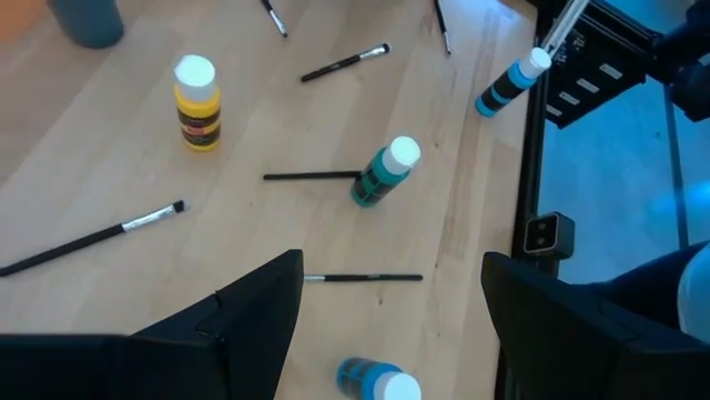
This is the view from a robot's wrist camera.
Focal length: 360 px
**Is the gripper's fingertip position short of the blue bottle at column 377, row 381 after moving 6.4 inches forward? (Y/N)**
N

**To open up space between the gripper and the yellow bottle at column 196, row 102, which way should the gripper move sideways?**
Right

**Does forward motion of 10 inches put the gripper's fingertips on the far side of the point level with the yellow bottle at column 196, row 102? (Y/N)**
Y

